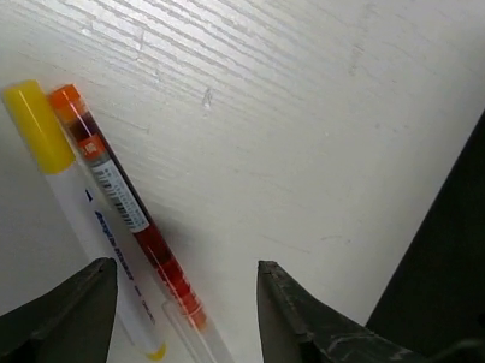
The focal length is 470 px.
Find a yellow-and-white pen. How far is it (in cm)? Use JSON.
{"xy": [24, 99], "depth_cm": 15.4}
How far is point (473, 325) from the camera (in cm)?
19.4
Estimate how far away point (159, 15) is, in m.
0.165
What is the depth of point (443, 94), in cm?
21.1
